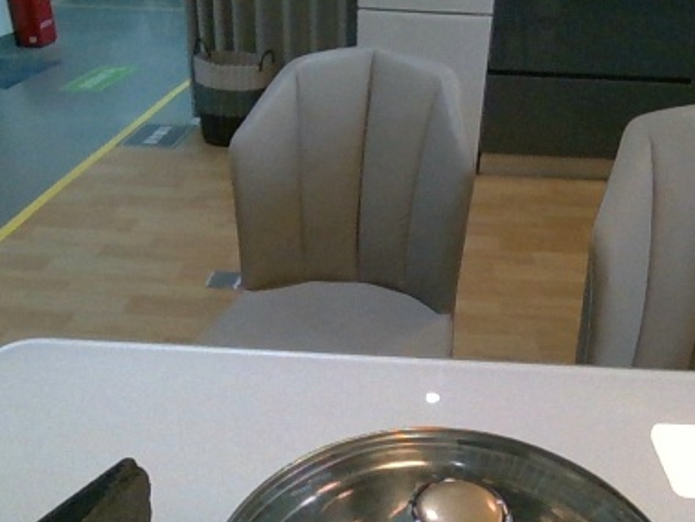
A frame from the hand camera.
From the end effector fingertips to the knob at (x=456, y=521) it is 21.7 cm.
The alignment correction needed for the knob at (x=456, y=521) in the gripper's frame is 2.3 cm right and 15.3 cm down.
